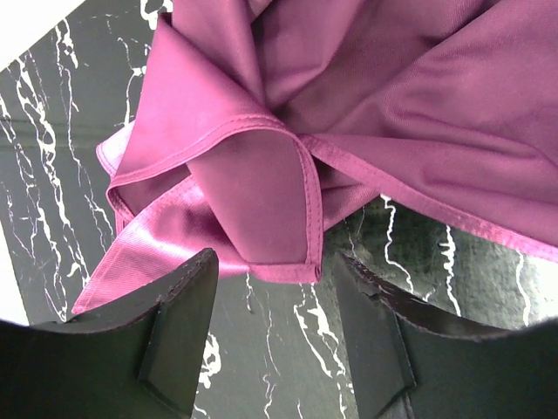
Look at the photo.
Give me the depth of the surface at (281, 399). 0.210 m
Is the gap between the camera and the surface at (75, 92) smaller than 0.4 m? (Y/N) Y
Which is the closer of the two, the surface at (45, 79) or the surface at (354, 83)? The surface at (354, 83)
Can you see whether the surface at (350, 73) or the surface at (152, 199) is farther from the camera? The surface at (152, 199)
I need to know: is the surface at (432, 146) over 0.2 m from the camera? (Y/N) N
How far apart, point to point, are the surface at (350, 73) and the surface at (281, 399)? 0.190 m
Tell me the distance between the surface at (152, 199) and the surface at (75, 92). 0.120 m
